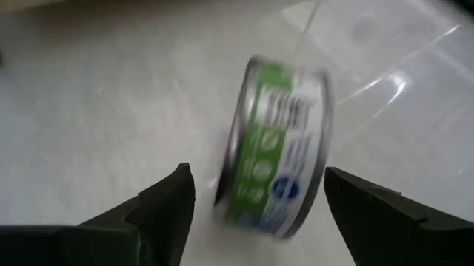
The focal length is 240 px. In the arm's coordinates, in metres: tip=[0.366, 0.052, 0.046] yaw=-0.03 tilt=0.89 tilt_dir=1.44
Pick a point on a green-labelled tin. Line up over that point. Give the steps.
Green-labelled tin: pixel (278, 148)
Where the gripper would land: (263, 174)
Error right in the image ≈ 0.001 m
Error up in the image ≈ 0.002 m
Image right, in the arm's axes = (cos(yaw), sin(yaw)) = (cos(-0.03), sin(-0.03)) = (1.000, -0.030)
Image up, in the arm's axes = (-sin(yaw), cos(yaw)) = (0.030, 1.000)
Move = error right × image right + error up × image up = 0.001 × (1.000, -0.030) + 0.002 × (0.030, 1.000) = (0.001, 0.002) m
Target = tip + move = (0.366, 0.052) + (0.001, 0.002) = (0.367, 0.054) m
Length of the move = √(0.001² + 0.002²) = 0.002 m
Lined up already (within 0.02 m)? 0.002 < 0.02, so yes
